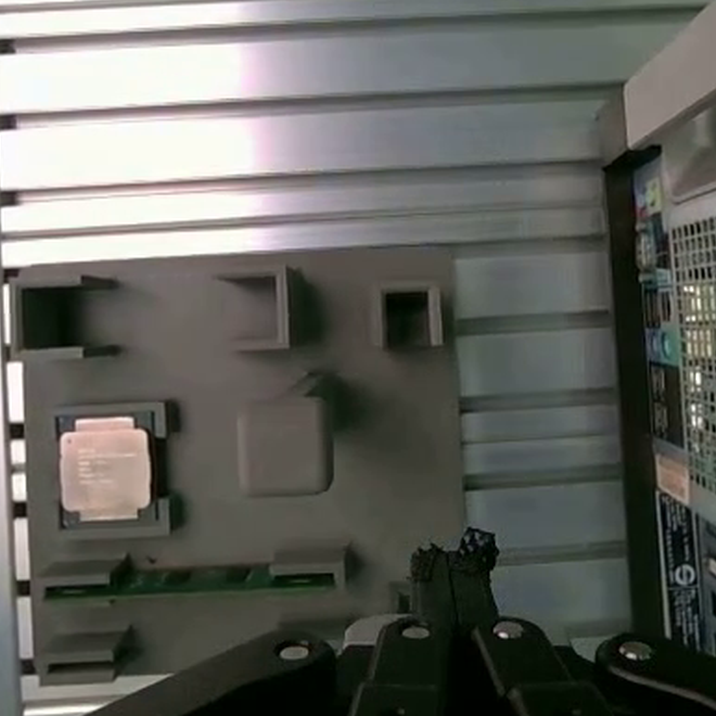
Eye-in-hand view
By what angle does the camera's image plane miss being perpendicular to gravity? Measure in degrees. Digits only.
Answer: 4
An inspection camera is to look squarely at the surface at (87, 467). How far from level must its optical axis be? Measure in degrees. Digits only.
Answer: 89
